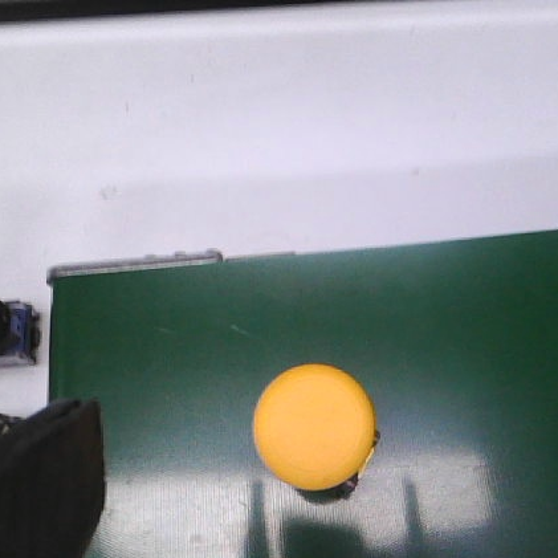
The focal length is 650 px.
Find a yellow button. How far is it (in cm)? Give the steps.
Location: (314, 427)
Endpoints: (260, 399), (370, 460)
Apparent size = √((370 − 260)² + (460 − 399)²) = 126 px
True size ≈ 3.7 cm
Distance from the camera = focal length × true size / apparent size = 650 × 3.7 / 126 = 19.1 cm
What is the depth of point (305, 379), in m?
0.191
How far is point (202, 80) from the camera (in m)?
0.401
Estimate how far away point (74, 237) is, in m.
0.367
